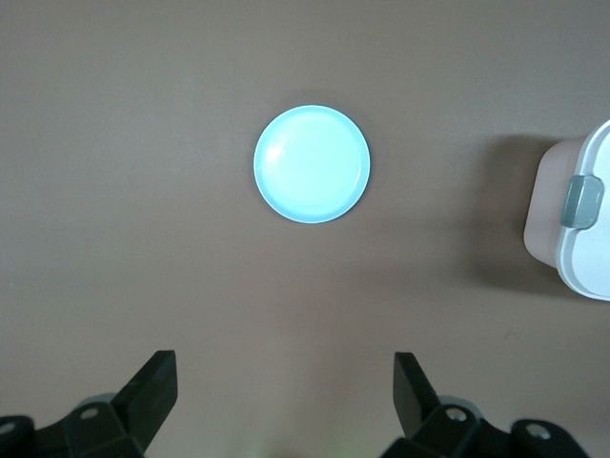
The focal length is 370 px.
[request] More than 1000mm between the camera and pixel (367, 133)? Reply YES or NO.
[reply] NO.
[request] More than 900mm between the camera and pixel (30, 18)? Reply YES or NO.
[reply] NO.
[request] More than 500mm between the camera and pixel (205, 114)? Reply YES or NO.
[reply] YES.
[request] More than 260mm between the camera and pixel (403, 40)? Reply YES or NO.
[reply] YES.
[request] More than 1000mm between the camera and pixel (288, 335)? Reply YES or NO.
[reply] NO.
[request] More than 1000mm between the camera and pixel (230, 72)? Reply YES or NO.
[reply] NO.
